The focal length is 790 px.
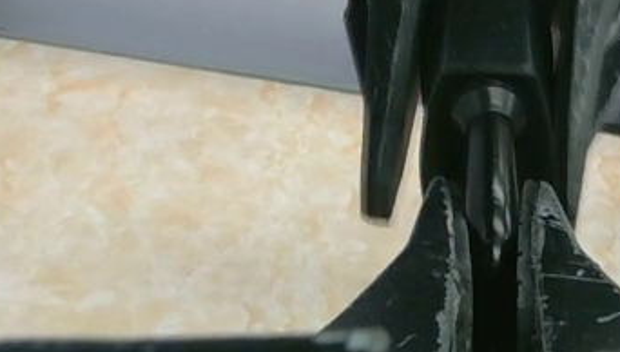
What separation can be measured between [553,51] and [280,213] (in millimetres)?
527

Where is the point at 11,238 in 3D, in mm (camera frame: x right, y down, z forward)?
(-212, 43, 653)

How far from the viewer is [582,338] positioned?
75mm

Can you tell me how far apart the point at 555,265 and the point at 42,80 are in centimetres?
76.7

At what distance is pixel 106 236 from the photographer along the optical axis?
25.75 inches

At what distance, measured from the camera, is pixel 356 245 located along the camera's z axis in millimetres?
645

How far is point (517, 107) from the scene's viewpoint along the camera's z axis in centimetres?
13.5

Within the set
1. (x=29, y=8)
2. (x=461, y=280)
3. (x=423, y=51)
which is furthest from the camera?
(x=29, y=8)

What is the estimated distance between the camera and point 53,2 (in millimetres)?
916

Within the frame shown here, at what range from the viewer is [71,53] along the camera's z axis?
844mm

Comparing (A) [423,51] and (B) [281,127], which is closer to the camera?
(A) [423,51]

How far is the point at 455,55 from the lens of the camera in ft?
0.454

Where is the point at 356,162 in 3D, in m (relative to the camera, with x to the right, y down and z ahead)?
(0.044, -0.013, 0.721)

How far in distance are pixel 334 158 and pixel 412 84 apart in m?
0.570

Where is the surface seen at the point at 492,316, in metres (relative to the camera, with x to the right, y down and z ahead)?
(0.027, 0.021, 0.118)

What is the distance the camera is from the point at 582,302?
0.085 m

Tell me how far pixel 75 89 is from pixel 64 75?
0.089 ft

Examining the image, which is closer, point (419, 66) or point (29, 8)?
point (419, 66)

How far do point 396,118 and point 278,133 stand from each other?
1.971ft

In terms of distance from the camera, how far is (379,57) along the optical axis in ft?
0.506

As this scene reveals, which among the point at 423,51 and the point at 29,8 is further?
the point at 29,8

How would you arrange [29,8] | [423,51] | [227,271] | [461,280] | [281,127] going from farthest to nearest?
[29,8] > [281,127] > [227,271] > [423,51] > [461,280]

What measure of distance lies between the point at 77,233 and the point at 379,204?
53.0 centimetres
